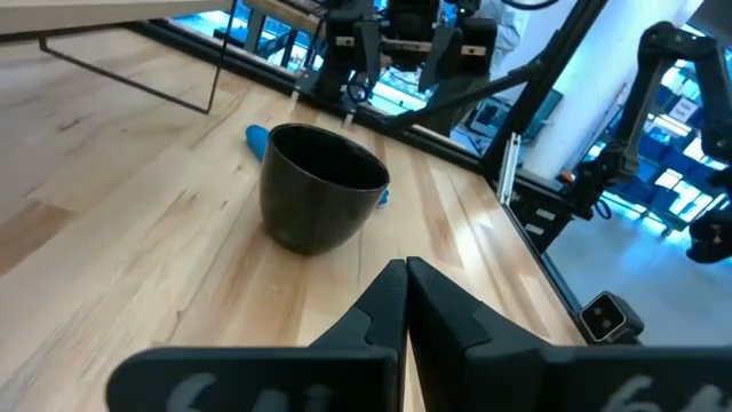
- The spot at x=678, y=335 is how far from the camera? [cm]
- 242.3 cm
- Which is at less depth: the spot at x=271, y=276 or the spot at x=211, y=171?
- the spot at x=271, y=276
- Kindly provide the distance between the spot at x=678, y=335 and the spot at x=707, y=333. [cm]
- 39.4 cm
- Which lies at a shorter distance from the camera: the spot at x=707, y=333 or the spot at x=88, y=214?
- the spot at x=88, y=214
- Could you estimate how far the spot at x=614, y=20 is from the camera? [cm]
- 334.4 cm
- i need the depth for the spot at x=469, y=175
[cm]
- 75.6 cm
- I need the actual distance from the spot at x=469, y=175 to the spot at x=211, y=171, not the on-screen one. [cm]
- 52.2 cm
